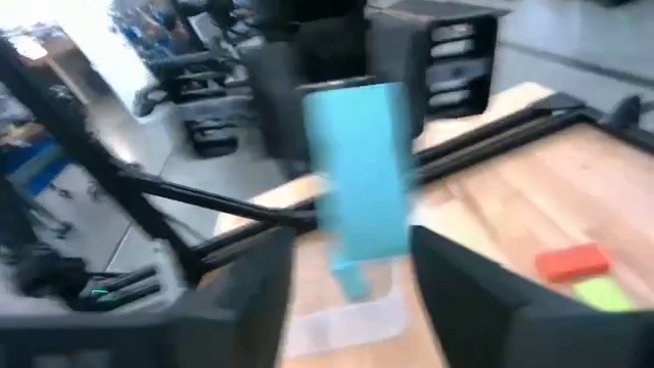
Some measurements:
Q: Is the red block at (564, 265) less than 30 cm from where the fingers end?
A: Nope.
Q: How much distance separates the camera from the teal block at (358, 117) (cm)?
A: 10.9 cm.
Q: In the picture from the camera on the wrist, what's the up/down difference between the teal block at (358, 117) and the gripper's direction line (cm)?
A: Up: 3.7 cm.
